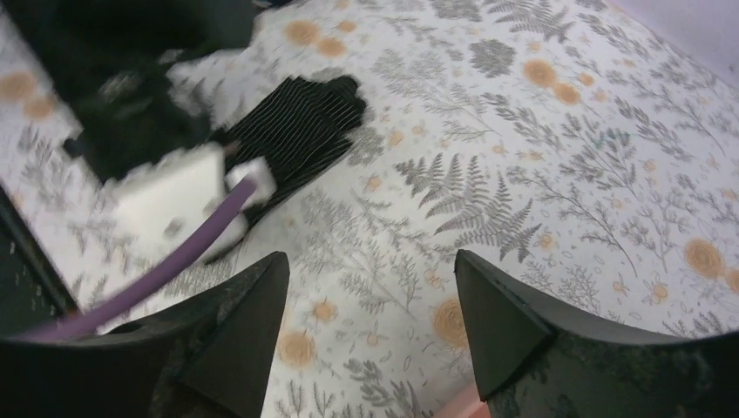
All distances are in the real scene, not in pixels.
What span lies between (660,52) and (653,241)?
0.27 m

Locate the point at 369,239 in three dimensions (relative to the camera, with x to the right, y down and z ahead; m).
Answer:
(-0.004, 0.025, 0.356)

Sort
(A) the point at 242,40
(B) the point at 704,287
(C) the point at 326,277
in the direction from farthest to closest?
(B) the point at 704,287, (C) the point at 326,277, (A) the point at 242,40

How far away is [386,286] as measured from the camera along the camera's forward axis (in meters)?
0.34

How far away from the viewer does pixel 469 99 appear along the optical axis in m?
0.43

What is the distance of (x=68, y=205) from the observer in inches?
13.63

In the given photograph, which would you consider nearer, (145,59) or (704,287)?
(145,59)

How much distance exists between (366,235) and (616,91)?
354mm

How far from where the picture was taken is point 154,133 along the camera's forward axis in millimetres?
217

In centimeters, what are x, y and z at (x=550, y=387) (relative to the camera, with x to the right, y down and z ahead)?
(3.4, 3.3, 7.1)

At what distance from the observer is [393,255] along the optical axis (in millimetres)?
352

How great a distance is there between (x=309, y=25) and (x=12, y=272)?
0.38 meters

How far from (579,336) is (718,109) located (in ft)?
1.84

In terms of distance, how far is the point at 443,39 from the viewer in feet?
1.50

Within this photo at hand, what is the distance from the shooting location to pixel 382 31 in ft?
1.49

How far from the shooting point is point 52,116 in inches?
14.92

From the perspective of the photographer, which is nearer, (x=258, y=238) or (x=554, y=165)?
(x=258, y=238)

